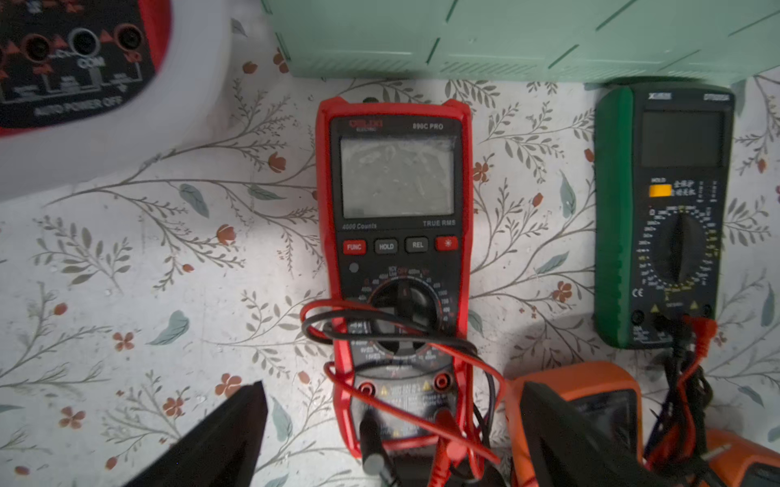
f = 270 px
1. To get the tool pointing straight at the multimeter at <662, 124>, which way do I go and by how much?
right: 17.7 centimeters, up: 7.3 centimeters
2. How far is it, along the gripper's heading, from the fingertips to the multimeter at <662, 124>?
about 12.7 centimeters
